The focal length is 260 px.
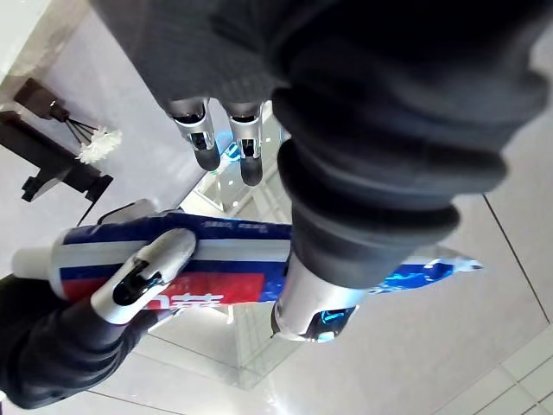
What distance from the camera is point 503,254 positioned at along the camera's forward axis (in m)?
0.854

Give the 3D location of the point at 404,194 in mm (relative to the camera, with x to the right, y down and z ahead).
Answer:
(31, -6, 66)

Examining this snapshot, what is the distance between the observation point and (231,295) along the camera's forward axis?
0.554 feet

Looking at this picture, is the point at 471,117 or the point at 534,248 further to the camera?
the point at 534,248

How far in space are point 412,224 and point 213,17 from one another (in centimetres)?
7.9

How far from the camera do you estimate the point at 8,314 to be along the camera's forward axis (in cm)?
13.6

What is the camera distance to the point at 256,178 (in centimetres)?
22.0

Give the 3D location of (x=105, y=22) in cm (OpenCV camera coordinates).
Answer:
(-5.0, -5.5, 7.3)

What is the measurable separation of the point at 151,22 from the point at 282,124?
0.046 meters

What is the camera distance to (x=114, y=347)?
0.136 m

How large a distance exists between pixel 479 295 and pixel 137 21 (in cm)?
110.1

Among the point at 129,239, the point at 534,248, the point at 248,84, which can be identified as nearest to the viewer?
the point at 248,84

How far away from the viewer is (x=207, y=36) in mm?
80

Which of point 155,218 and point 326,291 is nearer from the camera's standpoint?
point 326,291

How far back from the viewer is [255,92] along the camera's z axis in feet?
0.330

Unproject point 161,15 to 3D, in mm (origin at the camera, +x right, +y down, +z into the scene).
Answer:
(-33, -54, 70)

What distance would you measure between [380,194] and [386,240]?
0.044ft

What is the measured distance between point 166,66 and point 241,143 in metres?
0.089

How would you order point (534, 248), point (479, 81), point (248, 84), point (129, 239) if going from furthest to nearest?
point (534, 248) → point (129, 239) → point (248, 84) → point (479, 81)

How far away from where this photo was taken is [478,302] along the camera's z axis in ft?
2.865

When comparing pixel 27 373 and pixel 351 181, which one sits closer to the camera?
pixel 351 181

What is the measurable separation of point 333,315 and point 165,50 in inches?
5.36

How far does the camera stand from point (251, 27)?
0.233 ft
